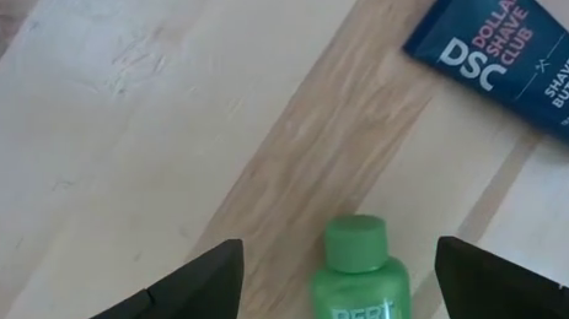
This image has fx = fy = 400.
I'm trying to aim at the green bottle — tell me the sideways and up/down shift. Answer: Roughly 0.008 m right and 0.027 m down.
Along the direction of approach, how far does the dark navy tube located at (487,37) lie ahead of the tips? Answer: The dark navy tube: 0.060 m.
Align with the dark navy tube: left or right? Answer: Pretty sure it's right.
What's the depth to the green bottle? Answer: It's roughly 0.139 m from the lens.
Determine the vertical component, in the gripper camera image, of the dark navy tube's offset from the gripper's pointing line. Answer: I'd say 0.055 m up.
